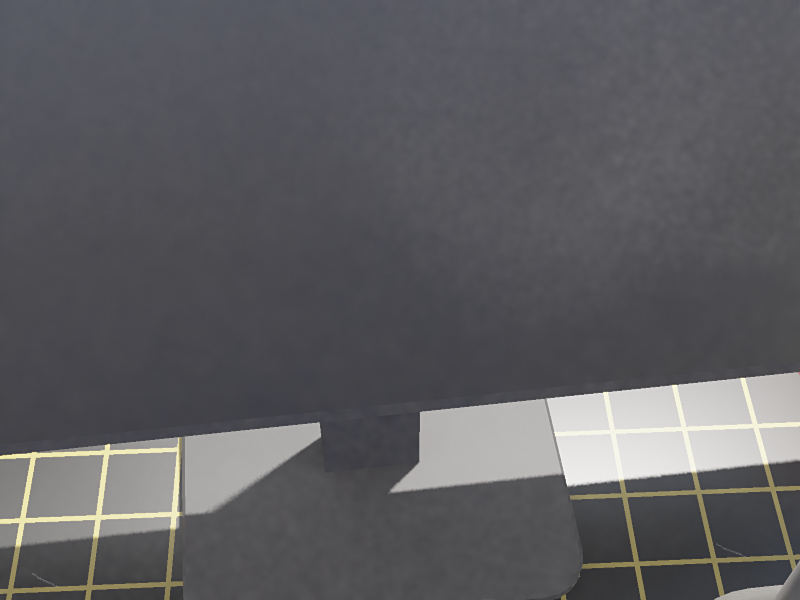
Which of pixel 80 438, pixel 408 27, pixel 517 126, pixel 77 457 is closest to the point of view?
pixel 408 27

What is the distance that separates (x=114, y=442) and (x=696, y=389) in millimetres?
352

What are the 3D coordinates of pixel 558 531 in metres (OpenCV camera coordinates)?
(0.088, 0.129, 0.663)

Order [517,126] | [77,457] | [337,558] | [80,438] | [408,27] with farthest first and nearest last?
[77,457] → [337,558] → [80,438] → [517,126] → [408,27]

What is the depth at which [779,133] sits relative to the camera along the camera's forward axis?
1.638 feet

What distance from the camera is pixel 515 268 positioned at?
0.55m

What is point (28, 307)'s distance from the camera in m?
0.53

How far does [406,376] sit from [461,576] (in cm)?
12.3

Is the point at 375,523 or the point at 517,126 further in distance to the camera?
the point at 375,523

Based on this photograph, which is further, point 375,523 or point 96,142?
point 375,523

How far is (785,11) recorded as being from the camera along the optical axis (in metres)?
0.45

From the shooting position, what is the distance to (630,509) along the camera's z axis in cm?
68.3

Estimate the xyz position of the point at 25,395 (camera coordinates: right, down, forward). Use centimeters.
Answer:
(-18.2, 4.6, 57.9)

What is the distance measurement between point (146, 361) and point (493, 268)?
0.17m

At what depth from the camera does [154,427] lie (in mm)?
613

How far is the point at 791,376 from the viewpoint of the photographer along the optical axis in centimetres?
74.0

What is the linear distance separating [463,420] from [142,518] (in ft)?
0.64

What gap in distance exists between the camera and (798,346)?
626mm

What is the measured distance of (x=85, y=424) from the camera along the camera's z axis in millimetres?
604

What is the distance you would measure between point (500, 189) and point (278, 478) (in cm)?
26.0

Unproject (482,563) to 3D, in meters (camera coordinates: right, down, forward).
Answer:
(0.045, 0.144, 0.651)

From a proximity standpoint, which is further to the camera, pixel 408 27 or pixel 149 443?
pixel 149 443

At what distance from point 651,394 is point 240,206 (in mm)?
339
